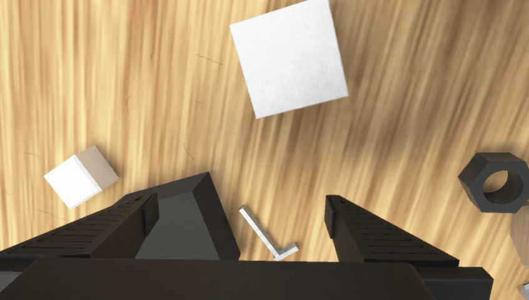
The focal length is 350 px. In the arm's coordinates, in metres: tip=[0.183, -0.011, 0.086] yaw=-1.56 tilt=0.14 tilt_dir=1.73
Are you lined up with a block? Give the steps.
Block: at (188, 222)
Going straight down, the gripper lands at: (259, 168)
Gap right in the picture ≈ -0.031 m
Gap up in the picture ≈ -0.021 m
Picture right, in the arm's axes = (cos(yaw), sin(yaw)) = (cos(-1.56), sin(-1.56)) = (0.011, -1.000)
Picture up, in the arm's axes = (-sin(yaw), cos(yaw)) = (1.000, 0.011)
Move = gap right · picture right + gap up · picture up = -0.031 · (0.011, -1.000) + (-0.021) · (1.000, 0.011) = (-0.021, 0.031) m
Target = tip + move = (0.183, -0.011) + (-0.021, 0.031) = (0.162, 0.020) m
Distance to move = √((-0.021)² + 0.031²) = 0.037 m
Lined up (within 0.02 m)? 0.037 ≥ 0.02, so no
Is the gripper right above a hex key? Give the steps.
Hex key: at (266, 238)
Going straight down, the gripper lands at: (259, 168)
Gap right in the picture ≈ 0.006 m
Gap up in the picture ≈ -0.040 m
Picture right, in the arm's axes = (cos(yaw), sin(yaw)) = (cos(-1.56), sin(-1.56)) = (0.011, -1.000)
Picture up, in the arm's axes = (-sin(yaw), cos(yaw)) = (1.000, 0.011)
Move = gap right · picture right + gap up · picture up = 0.006 · (0.011, -1.000) + (-0.040) · (1.000, 0.011) = (-0.040, -0.006) m
Target = tip + move = (0.183, -0.011) + (-0.040, -0.006) = (0.143, -0.017) m
Distance to move = √((-0.040)² + (-0.006)²) = 0.040 m
Lined up (within 0.02 m)? 0.040 ≥ 0.02, so no
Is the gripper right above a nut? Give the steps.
Nut: at (503, 195)
Going straight down, the gripper lands at: (259, 168)
Gap right in the picture ≈ 0.121 m
Gap up in the picture ≈ -0.004 m
Picture right, in the arm's axes = (cos(yaw), sin(yaw)) = (cos(-1.56), sin(-1.56)) = (0.011, -1.000)
Picture up, in the arm's axes = (-sin(yaw), cos(yaw)) = (1.000, 0.011)
Move = gap right · picture right + gap up · picture up = 0.121 · (0.011, -1.000) + (-0.004) · (1.000, 0.011) = (-0.003, -0.121) m
Target = tip + move = (0.183, -0.011) + (-0.003, -0.121) = (0.180, -0.132) m
Distance to move = √((-0.003)² + (-0.121)²) = 0.121 m
Lined up (within 0.02 m)? 0.121 ≥ 0.02, so no
